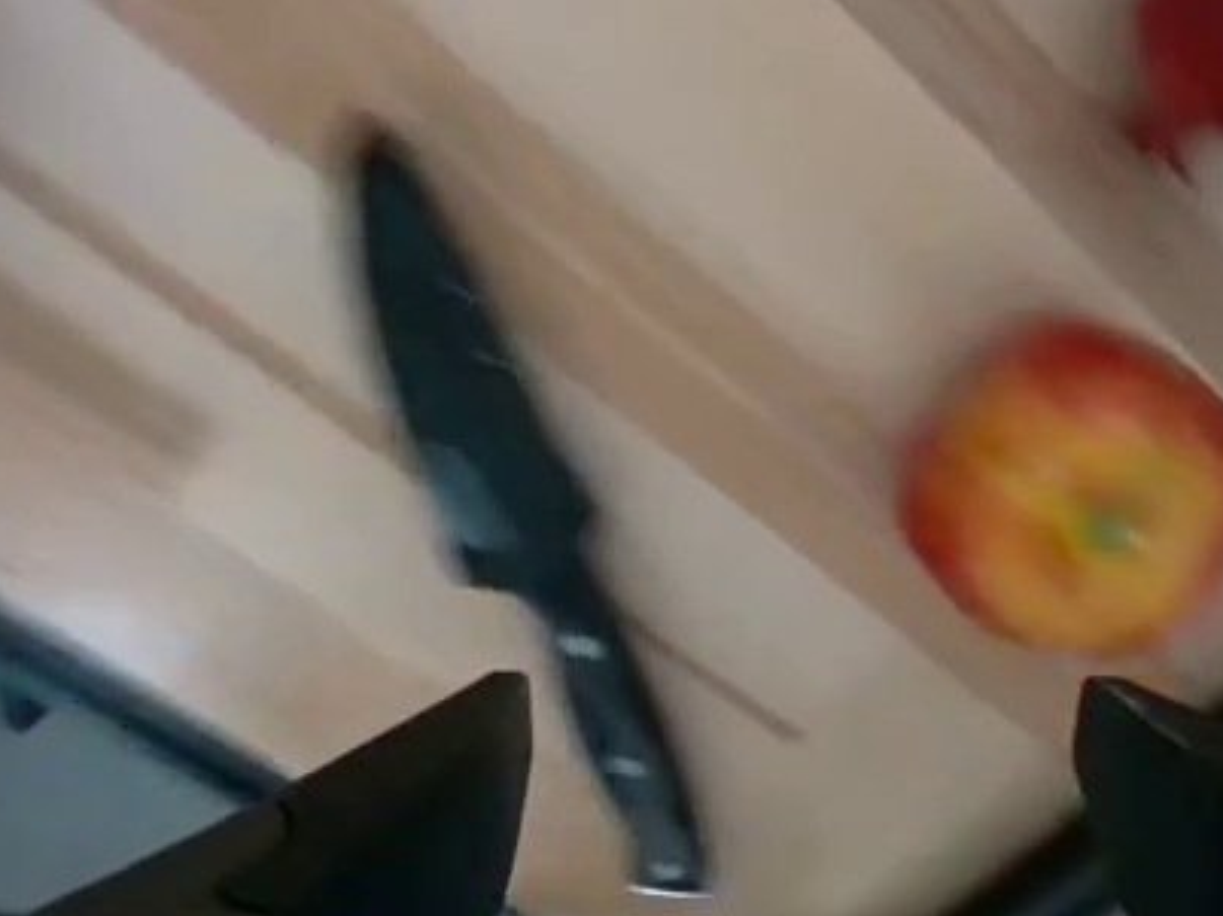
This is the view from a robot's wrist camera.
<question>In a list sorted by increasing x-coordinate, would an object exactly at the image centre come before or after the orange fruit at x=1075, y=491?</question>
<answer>before</answer>
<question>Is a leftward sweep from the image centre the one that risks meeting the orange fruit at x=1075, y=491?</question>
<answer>no</answer>
